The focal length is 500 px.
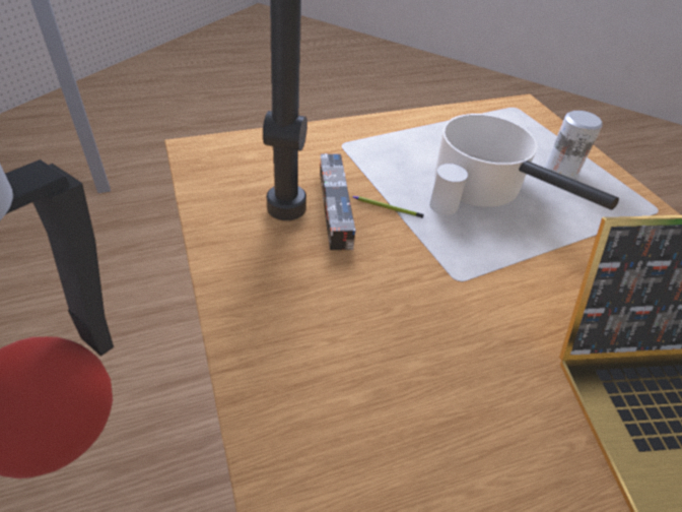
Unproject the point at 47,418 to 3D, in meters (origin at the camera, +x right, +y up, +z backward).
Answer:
(-0.157, -0.087, -0.267)

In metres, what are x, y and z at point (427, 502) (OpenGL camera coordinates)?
(0.094, -0.268, -0.546)

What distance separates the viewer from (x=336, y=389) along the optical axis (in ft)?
2.090

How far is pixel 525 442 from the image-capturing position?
603mm

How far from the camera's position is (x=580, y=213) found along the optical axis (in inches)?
36.36

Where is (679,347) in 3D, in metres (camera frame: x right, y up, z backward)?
(0.465, -0.126, -0.691)

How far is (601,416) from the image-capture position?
24.45 inches

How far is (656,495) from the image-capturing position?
1.824 ft

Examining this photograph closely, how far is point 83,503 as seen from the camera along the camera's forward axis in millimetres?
1373

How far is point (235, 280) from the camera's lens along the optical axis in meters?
0.757

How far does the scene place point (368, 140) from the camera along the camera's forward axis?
105.7 centimetres

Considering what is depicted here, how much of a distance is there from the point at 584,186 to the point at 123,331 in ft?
5.160

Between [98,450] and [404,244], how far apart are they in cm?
120.0

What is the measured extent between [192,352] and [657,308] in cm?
145.4

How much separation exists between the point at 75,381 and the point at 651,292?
0.650 m

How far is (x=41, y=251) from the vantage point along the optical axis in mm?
2032
